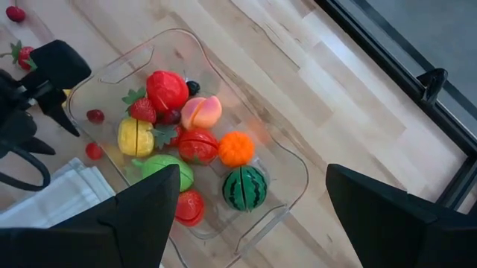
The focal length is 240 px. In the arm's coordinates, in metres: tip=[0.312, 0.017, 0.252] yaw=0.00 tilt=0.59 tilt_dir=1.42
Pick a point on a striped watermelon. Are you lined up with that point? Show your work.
Striped watermelon: at (244, 188)
Where the gripper would land: (229, 184)
Gap right in the image ≈ 0.019 m
Gap up in the image ≈ -0.005 m
Image right, in the arm's axes = (cos(yaw), sin(yaw)) = (cos(0.00), sin(0.00)) = (1.000, 0.000)
Image up, in the arm's axes = (-sin(yaw), cos(yaw)) = (0.000, 1.000)
Move = gap right * image right + gap up * image up = 0.019 * (1.000, 0.000) + (-0.005) * (0.000, 1.000) = (0.019, -0.005) m
Goal = tip + move = (0.312, 0.017) + (0.019, -0.005) = (0.331, 0.012) m
Distance to move = sqrt(0.019^2 + (-0.005)^2) = 0.01965 m
Lined up (within 0.02 m)? 0.01965 < 0.02, so yes
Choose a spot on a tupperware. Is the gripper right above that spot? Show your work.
Tupperware: at (287, 161)
Where the gripper would land: (229, 184)
Gap right in the image ≈ 0.096 m
Gap up in the image ≈ 0.039 m
Image right, in the arm's axes = (cos(yaw), sin(yaw)) = (cos(0.00), sin(0.00)) = (1.000, 0.000)
Image up, in the arm's axes = (-sin(yaw), cos(yaw)) = (0.000, 1.000)
Move = gap right * image right + gap up * image up = 0.096 * (1.000, 0.000) + 0.039 * (0.000, 1.000) = (0.096, 0.039) m
Goal = tip + move = (0.312, 0.017) + (0.096, 0.039) = (0.408, 0.056) m
Distance to move = sqrt(0.096^2 + 0.039^2) = 0.104 m
Lined up (within 0.02 m)? 0.104 >= 0.02, so no
